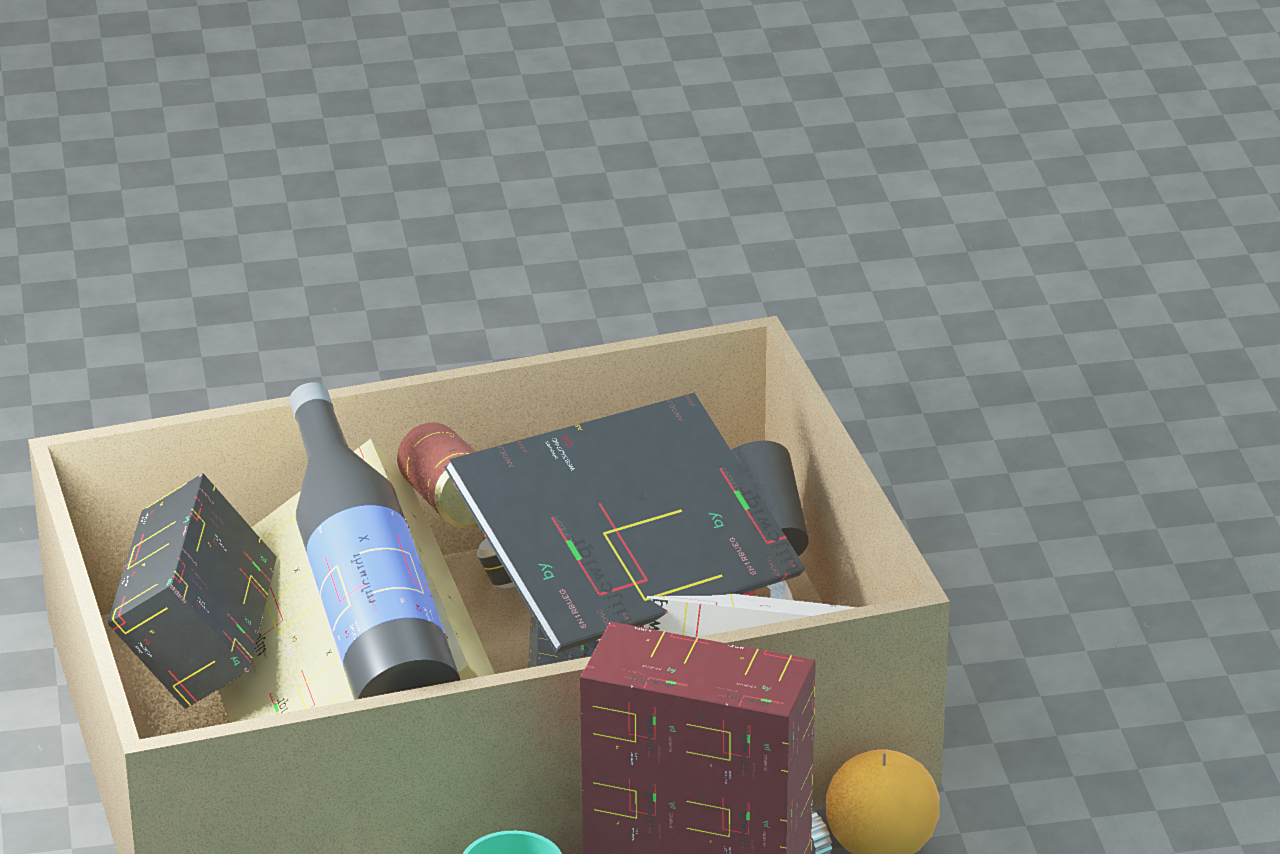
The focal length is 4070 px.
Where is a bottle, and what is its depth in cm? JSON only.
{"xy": [365, 562], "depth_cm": 289.9}
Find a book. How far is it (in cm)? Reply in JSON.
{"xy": [622, 518], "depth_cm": 301.6}
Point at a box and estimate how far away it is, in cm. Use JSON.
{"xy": [193, 591], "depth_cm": 295.6}
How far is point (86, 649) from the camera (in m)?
2.930
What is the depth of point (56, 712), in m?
3.100
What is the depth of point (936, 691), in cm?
296.8
